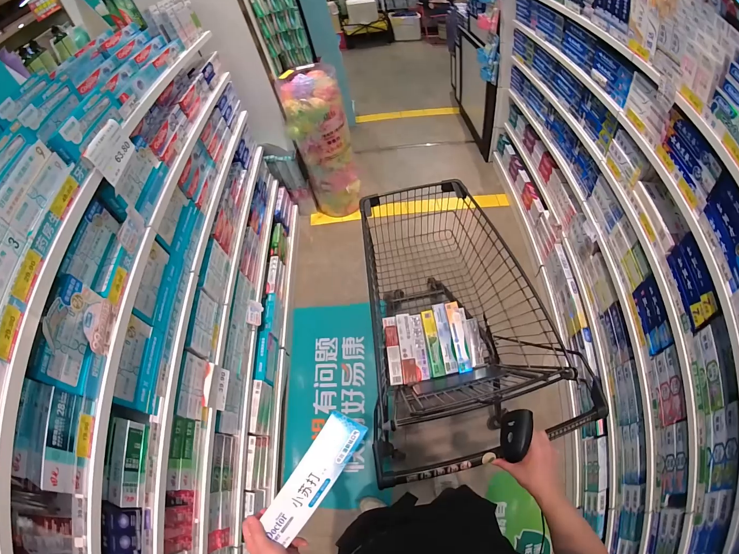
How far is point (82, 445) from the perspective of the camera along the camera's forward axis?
1.271ft

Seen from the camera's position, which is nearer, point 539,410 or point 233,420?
point 233,420

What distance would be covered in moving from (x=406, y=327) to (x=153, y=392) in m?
0.786

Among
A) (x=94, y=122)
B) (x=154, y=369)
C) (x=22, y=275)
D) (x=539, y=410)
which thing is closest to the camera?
(x=22, y=275)

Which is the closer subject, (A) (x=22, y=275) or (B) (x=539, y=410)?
(A) (x=22, y=275)

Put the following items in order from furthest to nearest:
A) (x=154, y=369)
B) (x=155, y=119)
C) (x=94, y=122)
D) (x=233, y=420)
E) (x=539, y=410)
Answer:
1. (x=539, y=410)
2. (x=233, y=420)
3. (x=155, y=119)
4. (x=154, y=369)
5. (x=94, y=122)

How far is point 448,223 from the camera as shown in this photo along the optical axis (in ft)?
4.046

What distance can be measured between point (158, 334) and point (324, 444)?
1.906 ft

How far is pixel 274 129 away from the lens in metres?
1.629

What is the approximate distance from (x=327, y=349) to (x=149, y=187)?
1.168m

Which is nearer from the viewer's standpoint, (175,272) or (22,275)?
(22,275)

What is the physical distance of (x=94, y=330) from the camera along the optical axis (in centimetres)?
48.2

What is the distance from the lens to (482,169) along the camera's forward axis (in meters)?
2.216

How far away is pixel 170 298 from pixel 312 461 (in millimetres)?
635

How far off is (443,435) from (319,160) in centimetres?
150.5

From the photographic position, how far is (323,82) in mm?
1350

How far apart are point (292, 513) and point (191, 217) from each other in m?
0.899

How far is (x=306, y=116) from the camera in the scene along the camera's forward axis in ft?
4.638

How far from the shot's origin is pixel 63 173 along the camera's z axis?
1.356 feet

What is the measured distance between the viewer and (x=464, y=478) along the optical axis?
3.920 ft

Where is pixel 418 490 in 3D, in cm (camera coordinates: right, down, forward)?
(25.6, 93.5, 123.9)

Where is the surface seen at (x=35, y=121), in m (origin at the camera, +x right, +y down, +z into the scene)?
(-0.690, -0.344, 0.365)

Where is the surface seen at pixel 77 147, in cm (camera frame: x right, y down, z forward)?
(-59.4, -28.0, 44.7)
